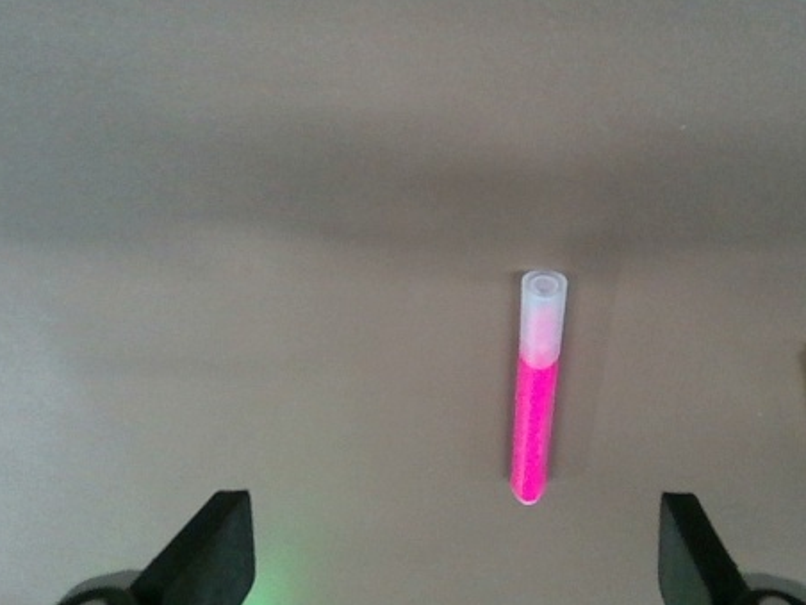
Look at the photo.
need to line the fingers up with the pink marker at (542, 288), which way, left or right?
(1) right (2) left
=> 1
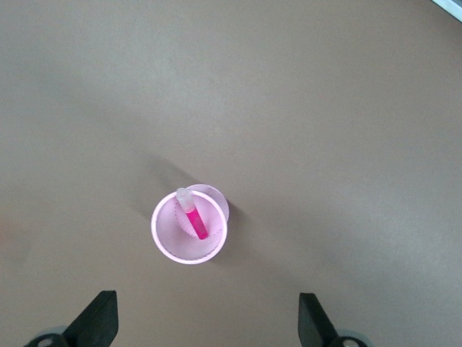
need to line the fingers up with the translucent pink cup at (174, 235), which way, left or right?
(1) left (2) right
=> 1
